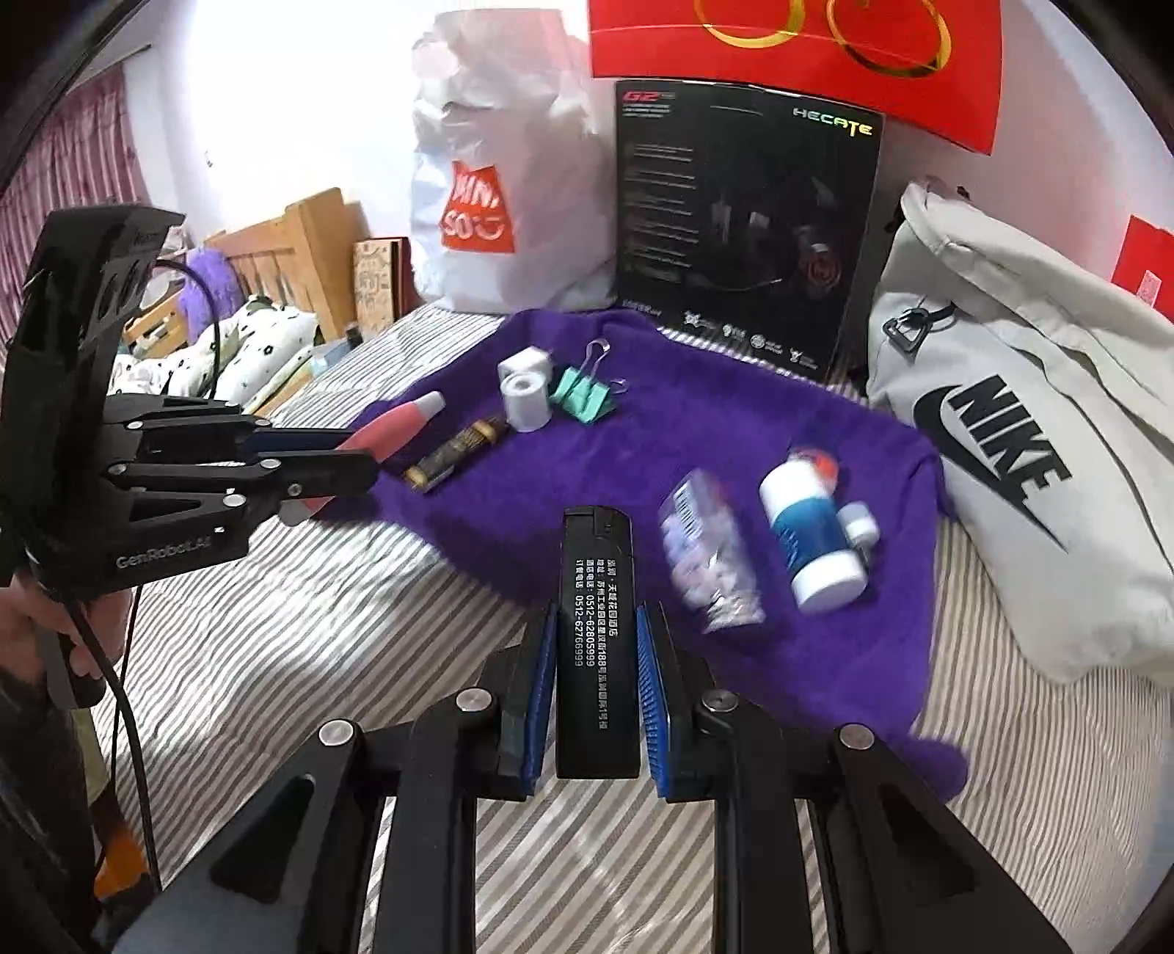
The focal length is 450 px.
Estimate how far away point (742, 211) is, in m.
0.28
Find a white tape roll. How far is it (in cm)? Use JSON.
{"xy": [523, 392], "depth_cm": 28.4}
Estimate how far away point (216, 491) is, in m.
0.10
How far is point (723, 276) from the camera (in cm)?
33.0
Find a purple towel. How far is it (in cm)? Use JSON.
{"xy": [690, 409], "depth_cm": 30.9}
